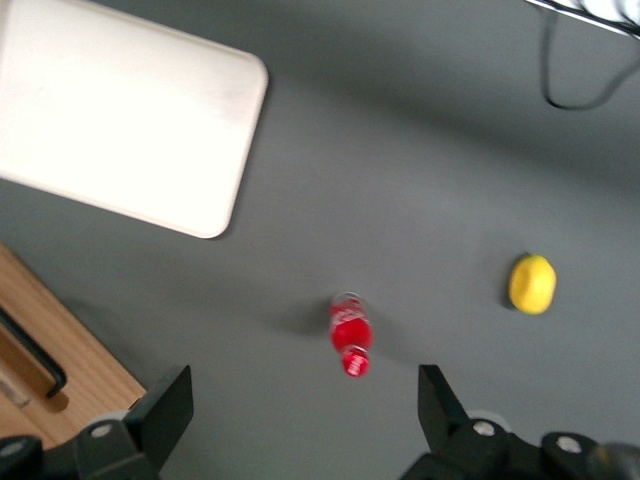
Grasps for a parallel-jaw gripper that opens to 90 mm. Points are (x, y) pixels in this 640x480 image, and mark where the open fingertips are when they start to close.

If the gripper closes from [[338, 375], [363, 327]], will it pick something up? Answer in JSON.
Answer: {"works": true}

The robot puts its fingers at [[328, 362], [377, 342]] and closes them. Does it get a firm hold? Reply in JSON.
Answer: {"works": true}

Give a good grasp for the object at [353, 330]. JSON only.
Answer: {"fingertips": [[323, 340], [385, 358]]}

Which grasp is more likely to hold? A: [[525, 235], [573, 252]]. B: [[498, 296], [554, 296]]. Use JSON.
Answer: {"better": "B", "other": "misses"}

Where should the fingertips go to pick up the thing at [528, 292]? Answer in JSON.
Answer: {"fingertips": [[502, 283], [554, 290]]}

